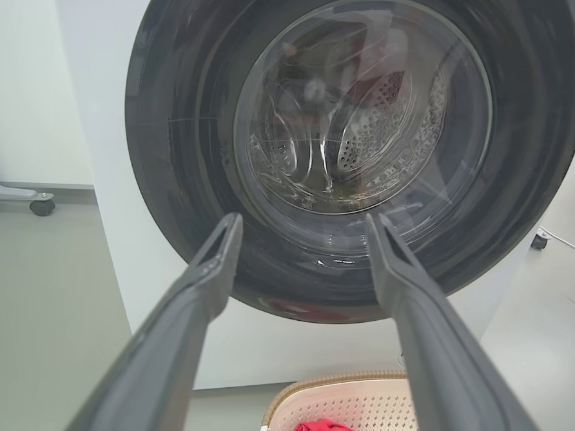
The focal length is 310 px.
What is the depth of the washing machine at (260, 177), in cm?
35.6
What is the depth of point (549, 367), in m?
0.677
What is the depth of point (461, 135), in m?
0.380
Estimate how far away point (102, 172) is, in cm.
31.9
